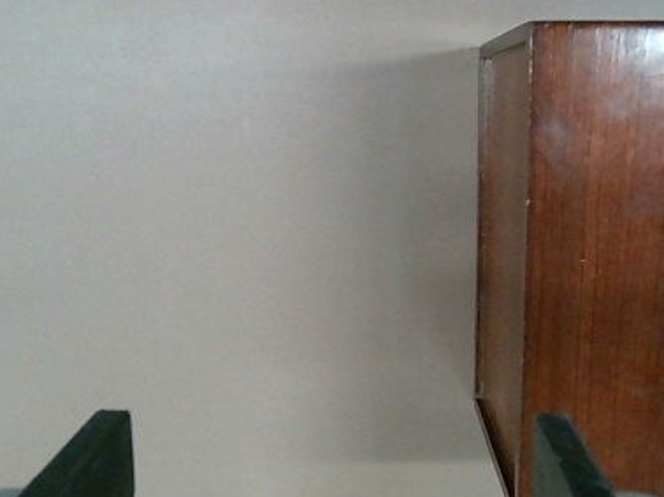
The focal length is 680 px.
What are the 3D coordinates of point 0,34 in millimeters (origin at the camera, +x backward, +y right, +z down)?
(-627, -303, -197)

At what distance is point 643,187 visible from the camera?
416 mm

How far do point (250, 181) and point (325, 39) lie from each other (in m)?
0.149

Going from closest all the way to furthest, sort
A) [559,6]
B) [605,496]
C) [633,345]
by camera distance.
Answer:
[605,496]
[633,345]
[559,6]

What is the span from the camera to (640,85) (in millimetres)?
403

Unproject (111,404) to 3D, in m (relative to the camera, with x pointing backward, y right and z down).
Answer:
(-0.697, -0.215, 0.152)

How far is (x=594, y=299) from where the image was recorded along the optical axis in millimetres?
433

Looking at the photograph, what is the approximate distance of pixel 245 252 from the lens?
0.656 m

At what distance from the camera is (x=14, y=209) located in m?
0.661

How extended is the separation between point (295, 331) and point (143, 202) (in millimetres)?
190

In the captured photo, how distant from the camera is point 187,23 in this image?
61.4 centimetres

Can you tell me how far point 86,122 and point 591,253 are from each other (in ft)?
1.519

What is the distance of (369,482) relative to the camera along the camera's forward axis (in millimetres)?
699

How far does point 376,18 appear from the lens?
60.3 centimetres

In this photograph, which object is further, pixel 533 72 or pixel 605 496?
pixel 533 72

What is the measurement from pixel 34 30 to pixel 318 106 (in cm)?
27.0

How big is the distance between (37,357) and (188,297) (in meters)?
0.162

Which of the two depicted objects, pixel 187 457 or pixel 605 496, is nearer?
pixel 605 496

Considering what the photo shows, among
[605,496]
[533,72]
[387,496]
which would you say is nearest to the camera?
[605,496]

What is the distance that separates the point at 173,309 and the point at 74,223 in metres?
0.123

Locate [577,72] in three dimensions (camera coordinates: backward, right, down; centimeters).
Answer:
(-40.3, 15.1, -10.8)

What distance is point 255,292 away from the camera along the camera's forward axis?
0.664 metres

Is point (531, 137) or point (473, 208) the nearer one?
point (531, 137)
